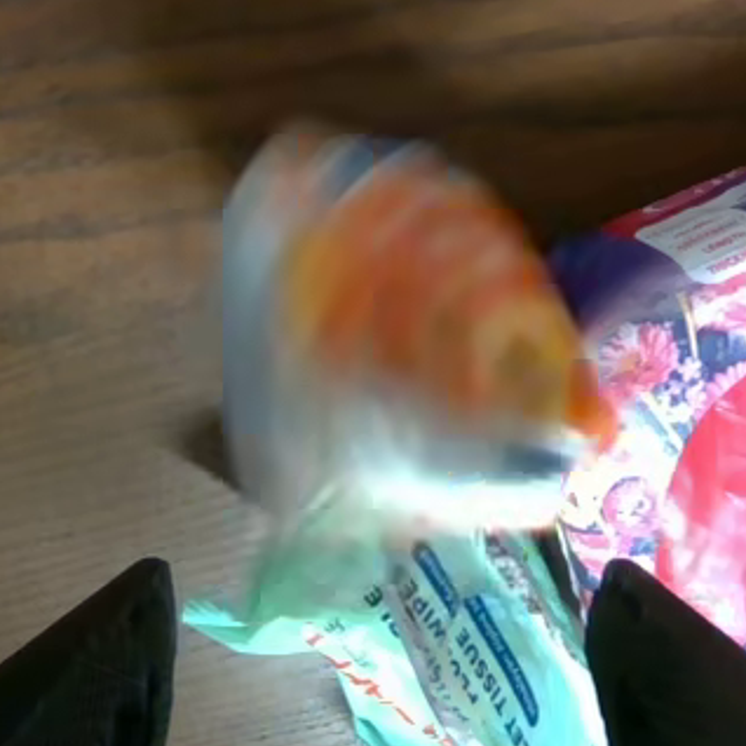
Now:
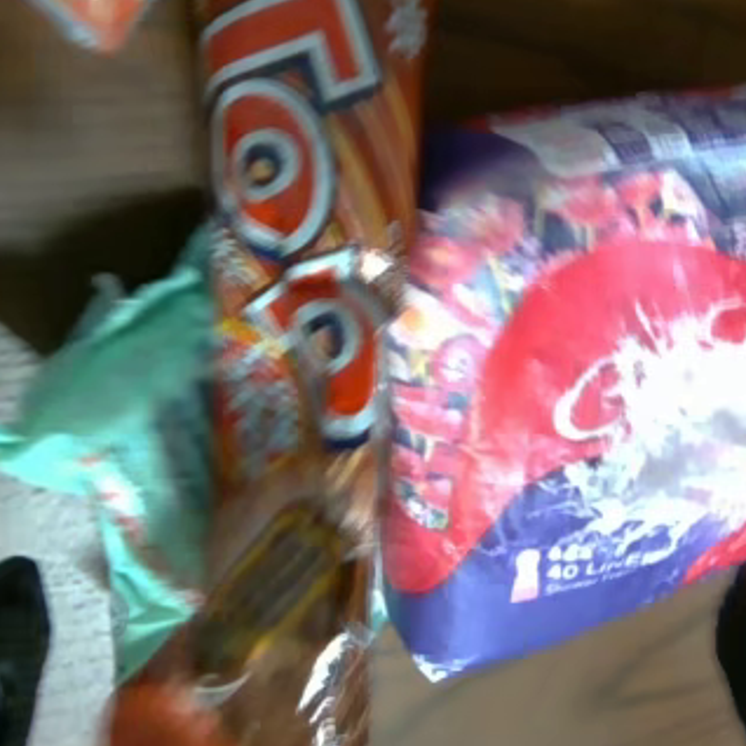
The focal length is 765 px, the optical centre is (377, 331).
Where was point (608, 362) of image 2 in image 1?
out of view
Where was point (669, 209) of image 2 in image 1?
out of view
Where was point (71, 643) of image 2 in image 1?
out of view
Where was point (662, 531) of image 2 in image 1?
out of view
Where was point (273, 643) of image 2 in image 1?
out of view
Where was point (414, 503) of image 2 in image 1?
hidden
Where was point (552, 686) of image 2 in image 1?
out of view
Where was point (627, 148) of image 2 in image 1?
out of view
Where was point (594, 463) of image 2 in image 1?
out of view
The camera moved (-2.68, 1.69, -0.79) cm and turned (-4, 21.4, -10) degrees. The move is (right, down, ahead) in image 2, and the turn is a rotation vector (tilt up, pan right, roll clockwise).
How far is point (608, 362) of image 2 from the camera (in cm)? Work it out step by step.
Match in image 1: out of view, so can't triangulate
Depth by eye ≈ 15.3 cm
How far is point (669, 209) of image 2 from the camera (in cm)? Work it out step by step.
Match in image 1: out of view, so can't triangulate
Depth by eye ≈ 15.2 cm
